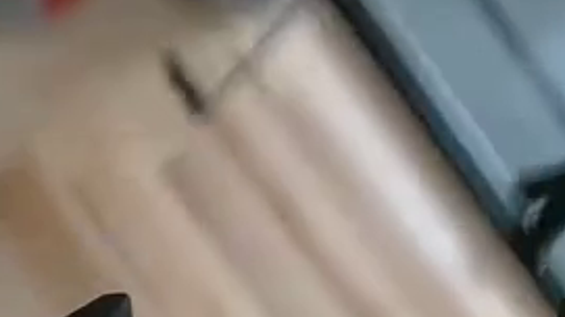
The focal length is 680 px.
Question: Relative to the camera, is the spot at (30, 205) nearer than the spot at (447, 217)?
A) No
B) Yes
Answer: B

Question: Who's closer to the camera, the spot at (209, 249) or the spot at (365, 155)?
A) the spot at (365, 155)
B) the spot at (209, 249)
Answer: B

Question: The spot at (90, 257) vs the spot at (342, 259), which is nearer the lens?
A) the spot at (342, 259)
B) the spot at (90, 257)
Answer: B

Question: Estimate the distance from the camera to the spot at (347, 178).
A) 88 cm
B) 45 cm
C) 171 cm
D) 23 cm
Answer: B

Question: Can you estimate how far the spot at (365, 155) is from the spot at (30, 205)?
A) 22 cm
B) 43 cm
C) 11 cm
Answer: A

